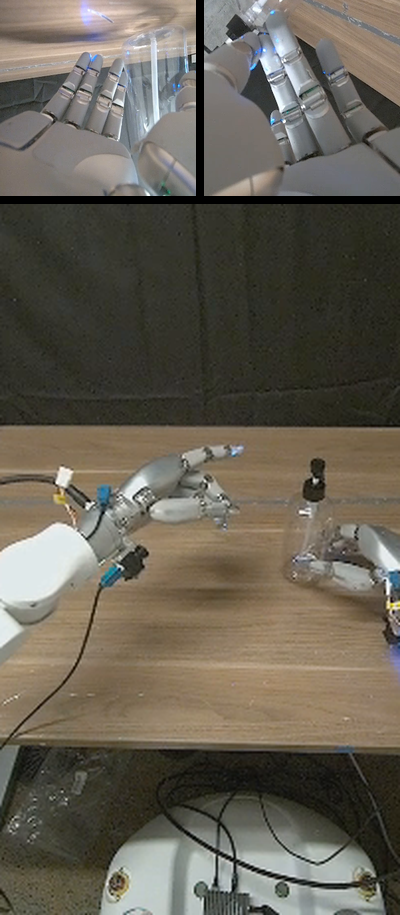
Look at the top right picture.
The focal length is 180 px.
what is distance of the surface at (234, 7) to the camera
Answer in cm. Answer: 81 centimetres.
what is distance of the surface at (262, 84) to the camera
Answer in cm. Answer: 78 centimetres.
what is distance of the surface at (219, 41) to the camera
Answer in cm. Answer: 84 centimetres.
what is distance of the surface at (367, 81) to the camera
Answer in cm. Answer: 58 centimetres.
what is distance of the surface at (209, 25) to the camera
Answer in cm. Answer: 77 centimetres.
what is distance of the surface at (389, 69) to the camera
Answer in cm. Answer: 44 centimetres.
